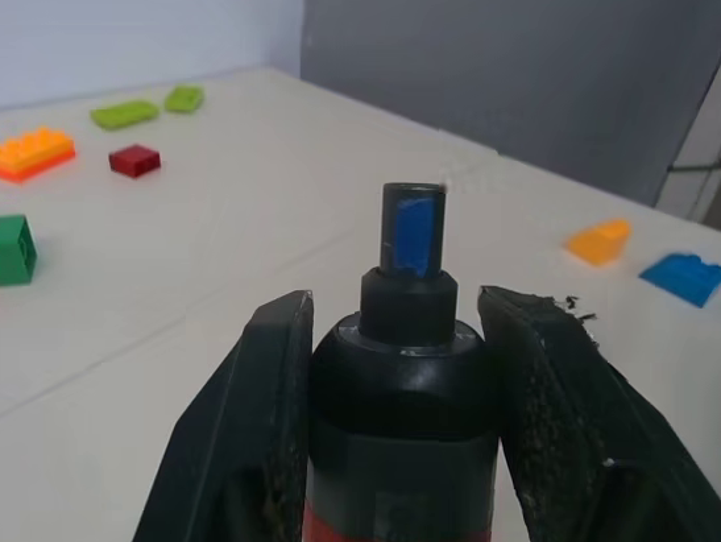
How far into the scene is point [505, 300], counting from the camera?
90mm
How far into the scene is point [418, 369], counting from the camera?
79mm
How far into the scene is point [324, 387], counting from the camera?
84mm
How far into the scene is point [444, 388], counting from the camera?
79mm
How far into the scene is point [476, 516], counting from the camera?
86mm
How far into the scene is point [301, 342], counting from the camera?
80mm
camera to point [111, 98] distance pls
586mm
Estimate the true distance between point [444, 388] and point [111, 98].
628mm
